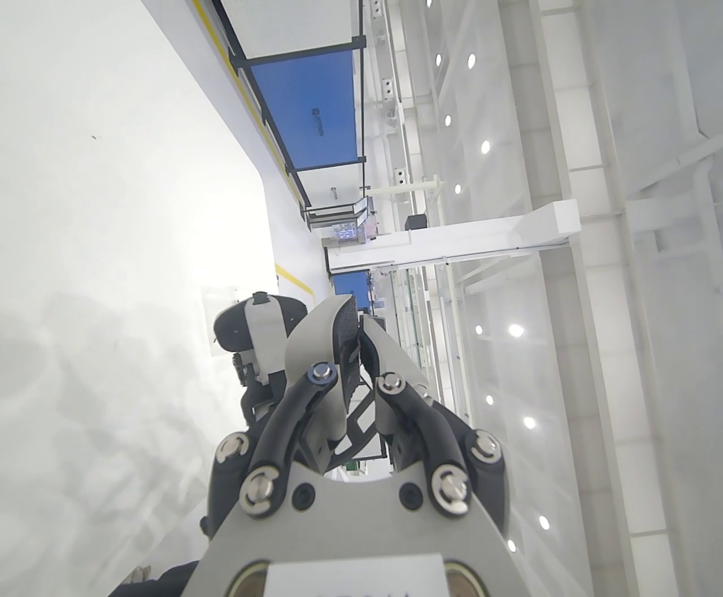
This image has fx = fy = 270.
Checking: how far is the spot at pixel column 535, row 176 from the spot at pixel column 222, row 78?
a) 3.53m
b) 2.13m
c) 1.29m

a) 3.53m

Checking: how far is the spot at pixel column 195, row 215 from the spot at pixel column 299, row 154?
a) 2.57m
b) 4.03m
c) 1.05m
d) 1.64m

a) 2.57m

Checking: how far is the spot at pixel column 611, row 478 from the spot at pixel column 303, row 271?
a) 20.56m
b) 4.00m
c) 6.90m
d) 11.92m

b) 4.00m

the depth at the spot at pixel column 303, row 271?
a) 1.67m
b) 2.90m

b) 2.90m

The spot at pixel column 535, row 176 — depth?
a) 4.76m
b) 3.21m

b) 3.21m

